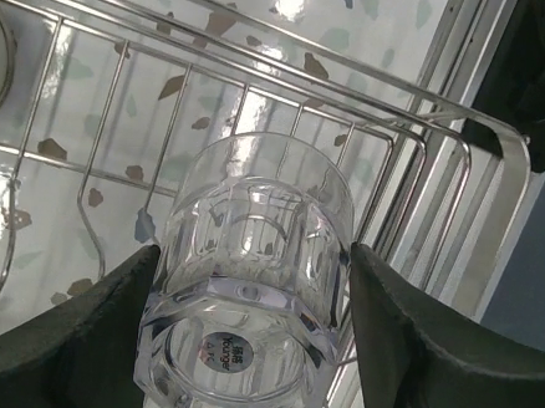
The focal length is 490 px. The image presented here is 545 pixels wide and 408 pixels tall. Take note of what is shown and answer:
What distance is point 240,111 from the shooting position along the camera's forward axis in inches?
10.46

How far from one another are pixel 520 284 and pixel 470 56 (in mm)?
171

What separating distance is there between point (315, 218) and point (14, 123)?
7.14 inches

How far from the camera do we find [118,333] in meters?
0.10

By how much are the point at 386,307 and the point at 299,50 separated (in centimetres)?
20.0

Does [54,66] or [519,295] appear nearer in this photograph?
[54,66]

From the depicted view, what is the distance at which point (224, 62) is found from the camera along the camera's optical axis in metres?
0.26

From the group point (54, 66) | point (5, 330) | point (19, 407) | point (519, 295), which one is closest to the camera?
point (19, 407)

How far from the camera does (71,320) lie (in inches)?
3.59

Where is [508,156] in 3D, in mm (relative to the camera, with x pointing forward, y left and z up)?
(193, -96, 19)

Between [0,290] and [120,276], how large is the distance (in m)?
0.18

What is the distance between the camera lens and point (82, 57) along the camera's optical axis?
238 millimetres

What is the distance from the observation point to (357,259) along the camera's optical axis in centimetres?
12.7

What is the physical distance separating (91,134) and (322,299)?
0.584 feet

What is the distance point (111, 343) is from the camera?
0.10 metres

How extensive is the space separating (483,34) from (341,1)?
95mm

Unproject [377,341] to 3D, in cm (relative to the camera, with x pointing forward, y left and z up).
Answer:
(10.2, -2.2, -2.8)

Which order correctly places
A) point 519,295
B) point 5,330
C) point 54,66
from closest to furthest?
point 54,66 → point 5,330 → point 519,295

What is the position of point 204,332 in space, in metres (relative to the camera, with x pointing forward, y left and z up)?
(0.115, 0.016, -0.030)

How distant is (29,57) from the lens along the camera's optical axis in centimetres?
23.2

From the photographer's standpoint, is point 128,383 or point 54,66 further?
point 54,66

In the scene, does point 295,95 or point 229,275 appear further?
point 295,95

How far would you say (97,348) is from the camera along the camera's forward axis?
0.09 meters
